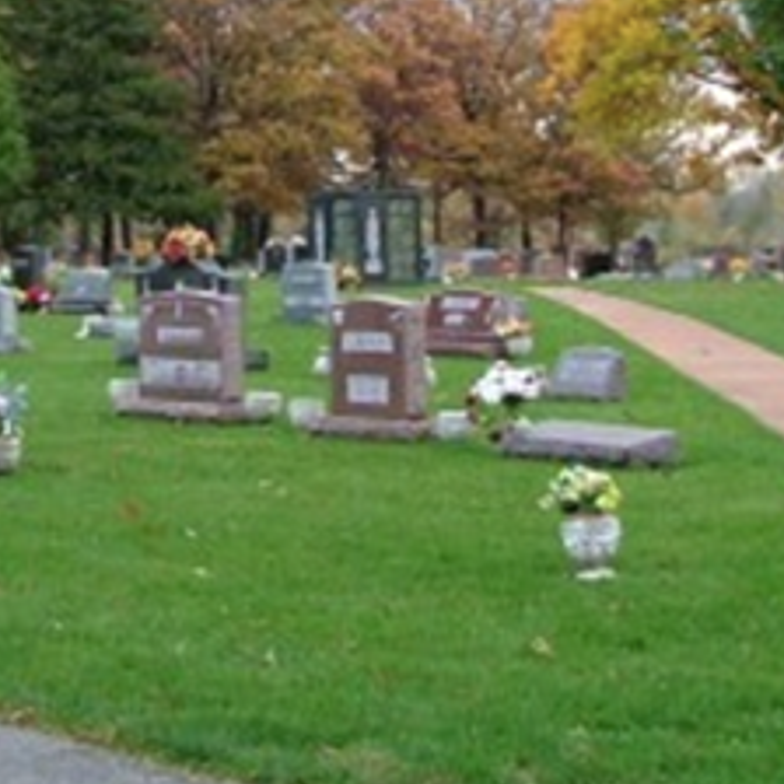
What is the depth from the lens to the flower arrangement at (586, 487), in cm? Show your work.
Edges: (540, 500), (622, 495)
True size across the line of sight ~ 37.6 cm
Size in pixels = sqrt((622 - 540)**2 + (500 - 495)**2) = 82 px
Focal length ~ 2090 px
Distance = focal length * true size / size in pixels = 2090 * 37.6 / 82 = 958.3 cm
